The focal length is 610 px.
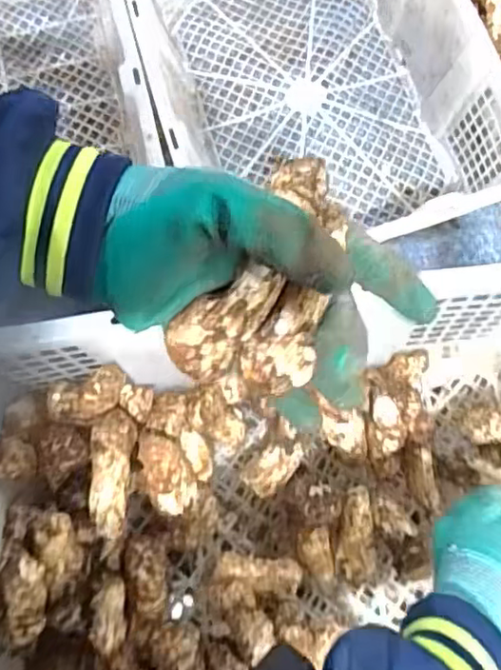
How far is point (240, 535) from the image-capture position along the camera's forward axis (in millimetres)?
534

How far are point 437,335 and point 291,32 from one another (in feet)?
1.564

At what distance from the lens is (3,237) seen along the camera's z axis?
24.0cm

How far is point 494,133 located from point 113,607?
0.542 metres

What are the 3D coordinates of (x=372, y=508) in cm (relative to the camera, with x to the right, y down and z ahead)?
(9.6, 12.6, 51.4)

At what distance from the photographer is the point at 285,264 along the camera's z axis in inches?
9.65

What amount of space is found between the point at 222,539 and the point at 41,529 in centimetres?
13.6

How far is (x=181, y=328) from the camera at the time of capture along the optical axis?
277 millimetres

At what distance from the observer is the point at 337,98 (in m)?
0.729

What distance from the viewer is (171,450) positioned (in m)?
0.479

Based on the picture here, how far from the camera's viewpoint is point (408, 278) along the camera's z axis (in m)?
0.273

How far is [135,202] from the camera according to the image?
0.829 feet

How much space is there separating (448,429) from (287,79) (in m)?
0.462

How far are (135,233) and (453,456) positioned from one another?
1.191ft

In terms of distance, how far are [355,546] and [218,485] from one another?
11.6cm

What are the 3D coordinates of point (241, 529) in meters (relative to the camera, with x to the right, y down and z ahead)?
(-0.004, 0.143, 0.535)

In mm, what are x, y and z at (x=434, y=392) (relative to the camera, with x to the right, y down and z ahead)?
(161, 44, 548)

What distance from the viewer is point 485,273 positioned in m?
0.404

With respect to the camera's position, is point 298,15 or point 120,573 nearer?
point 120,573
